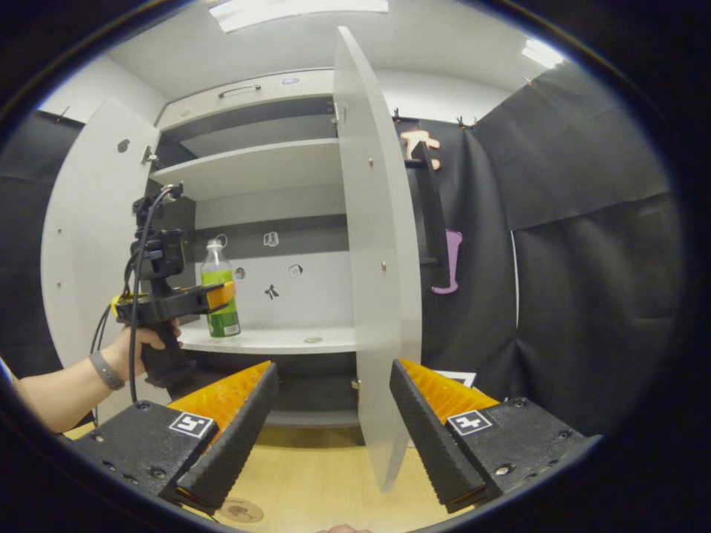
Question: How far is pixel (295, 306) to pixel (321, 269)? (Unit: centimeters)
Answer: around 13.6 cm

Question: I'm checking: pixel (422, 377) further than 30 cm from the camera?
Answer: no

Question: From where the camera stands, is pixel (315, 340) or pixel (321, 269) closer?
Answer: pixel (315, 340)

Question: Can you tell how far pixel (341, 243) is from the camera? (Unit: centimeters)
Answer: around 63.5 cm

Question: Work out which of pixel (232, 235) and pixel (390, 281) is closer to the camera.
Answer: pixel (390, 281)

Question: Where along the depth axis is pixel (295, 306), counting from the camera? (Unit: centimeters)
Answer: around 62.9 cm

